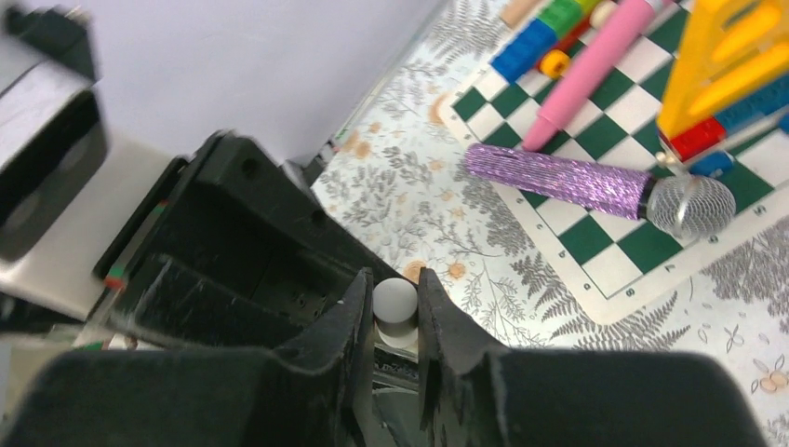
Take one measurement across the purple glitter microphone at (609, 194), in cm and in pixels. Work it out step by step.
True size ≈ 22.6 cm
Edge pixels: (474, 174), (733, 213)
Size in the image = √((733 - 474)² + (213 - 174)²) = 262 px
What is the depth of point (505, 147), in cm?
45.5
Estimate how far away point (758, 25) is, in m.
0.23
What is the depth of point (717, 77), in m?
0.28
